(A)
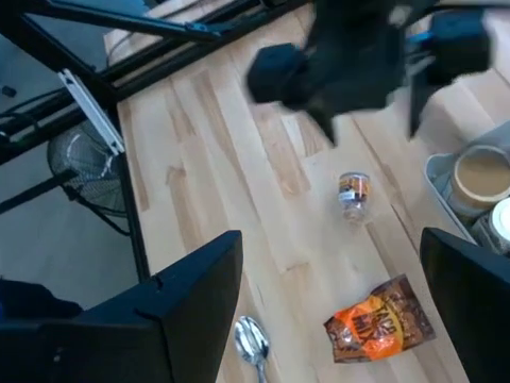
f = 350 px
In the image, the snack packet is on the right.
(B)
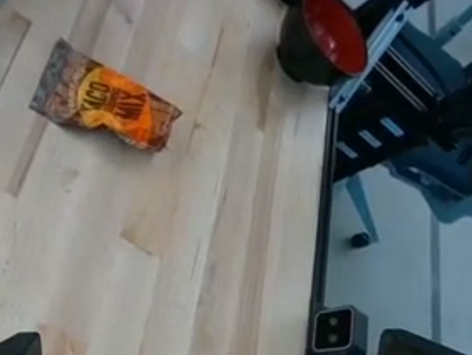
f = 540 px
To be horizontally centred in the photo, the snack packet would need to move right.
